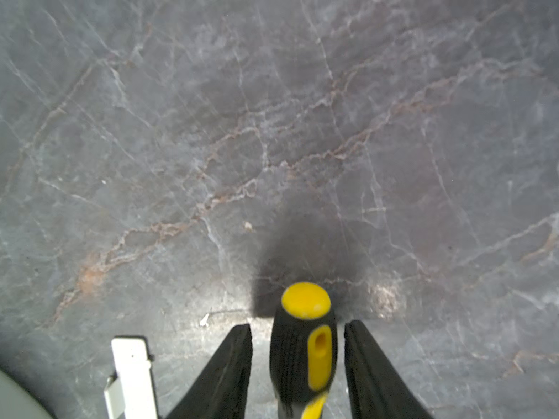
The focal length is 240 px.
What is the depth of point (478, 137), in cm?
8.9
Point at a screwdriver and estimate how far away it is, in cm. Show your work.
Position in the image: (304, 344)
Opposite edges: (269, 354), (337, 354)
Apparent span = 337 − 269 = 68 px
True span ≈ 2.4 cm
Distance = focal length × true span / apparent span = 240 × 2.4 / 68 = 8.5 cm
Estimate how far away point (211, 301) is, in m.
0.108
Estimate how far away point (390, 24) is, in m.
0.084
